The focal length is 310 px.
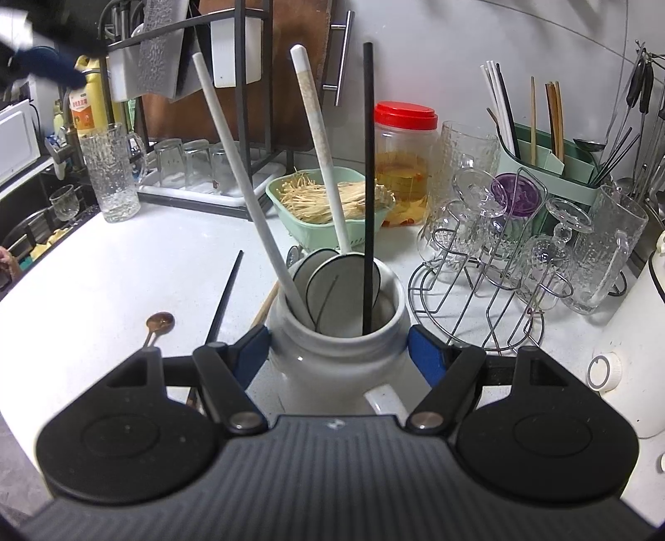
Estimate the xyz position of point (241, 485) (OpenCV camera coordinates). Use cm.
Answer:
(-1.5, 3.6, 3.7)

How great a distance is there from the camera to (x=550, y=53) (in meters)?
0.296

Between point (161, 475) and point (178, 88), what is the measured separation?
47.8cm

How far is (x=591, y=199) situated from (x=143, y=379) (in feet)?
1.540

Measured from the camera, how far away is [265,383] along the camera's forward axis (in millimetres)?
240

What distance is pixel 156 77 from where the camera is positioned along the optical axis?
34.0cm

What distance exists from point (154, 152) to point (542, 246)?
2.034ft

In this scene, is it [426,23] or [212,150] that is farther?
[212,150]

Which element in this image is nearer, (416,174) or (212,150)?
(416,174)

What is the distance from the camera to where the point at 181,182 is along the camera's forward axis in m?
0.497

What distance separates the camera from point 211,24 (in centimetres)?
27.7

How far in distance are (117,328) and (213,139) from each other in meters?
0.342

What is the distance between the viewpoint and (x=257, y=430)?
52mm

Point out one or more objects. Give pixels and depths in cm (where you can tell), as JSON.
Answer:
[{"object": "wooden chopstick", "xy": [266, 304]}, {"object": "small bronze spoon", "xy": [160, 323], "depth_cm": 27.8}, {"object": "green utensil holder", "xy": [549, 167], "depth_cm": 33.3}, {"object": "black chopstick", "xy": [368, 187]}, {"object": "red-lidded jar", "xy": [405, 162], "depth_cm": 39.3}, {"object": "white appliance", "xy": [636, 354]}]

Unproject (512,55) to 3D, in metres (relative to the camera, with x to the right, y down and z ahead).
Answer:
(0.257, -0.294, 0.324)

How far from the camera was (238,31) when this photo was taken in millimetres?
272

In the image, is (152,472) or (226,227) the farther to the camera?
(226,227)

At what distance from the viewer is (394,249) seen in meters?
0.398
